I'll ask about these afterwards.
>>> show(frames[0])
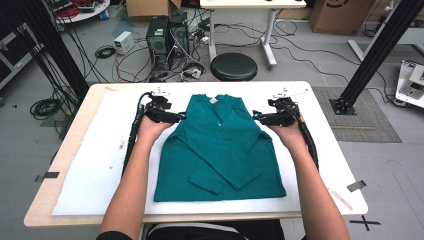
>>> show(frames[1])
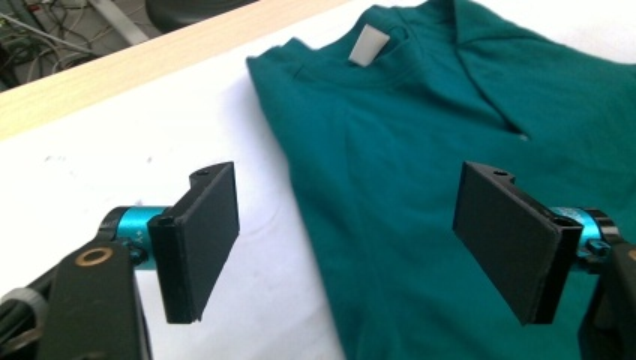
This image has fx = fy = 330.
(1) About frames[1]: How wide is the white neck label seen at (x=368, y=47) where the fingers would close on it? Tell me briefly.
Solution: Something like 1.9 cm.
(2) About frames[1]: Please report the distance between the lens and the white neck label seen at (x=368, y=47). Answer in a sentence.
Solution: It's about 23.9 cm away.
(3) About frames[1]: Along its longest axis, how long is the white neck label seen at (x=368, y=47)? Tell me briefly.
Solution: Approximately 2.8 cm.
